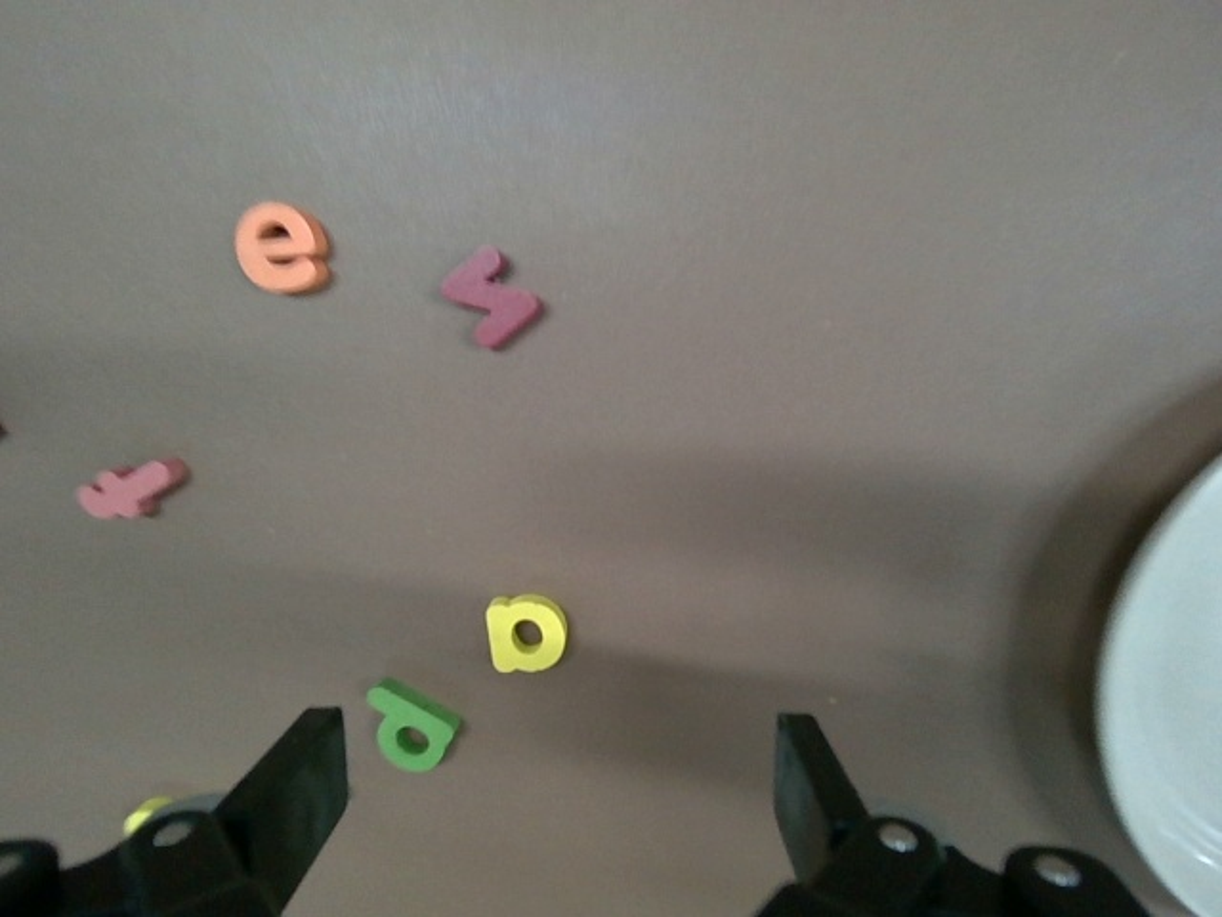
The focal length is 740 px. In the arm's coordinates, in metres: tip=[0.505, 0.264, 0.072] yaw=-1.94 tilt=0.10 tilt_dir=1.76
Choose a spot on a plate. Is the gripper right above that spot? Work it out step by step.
Plate: at (1159, 667)
Going straight down, the gripper lands at: (601, 601)
Offset right in the image ≈ 0.174 m
Offset up in the image ≈ -0.015 m
Image right, in the arm's axes = (cos(yaw), sin(yaw)) = (cos(-1.94), sin(-1.94)) = (-0.361, -0.933)
Image up, in the arm's axes = (-sin(yaw), cos(yaw)) = (0.933, -0.361)
Move = offset right × image right + offset up × image up = 0.174 × (-0.361, -0.933) + (-0.015) × (0.933, -0.361) = (-0.077, -0.157) m
Target = tip + move = (0.505, 0.264) + (-0.077, -0.157) = (0.428, 0.107) m
Length of the move = √((-0.077)² + (-0.157)²) = 0.175 m
Lined up (within 0.02 m)? 0.175 ≥ 0.02, so no
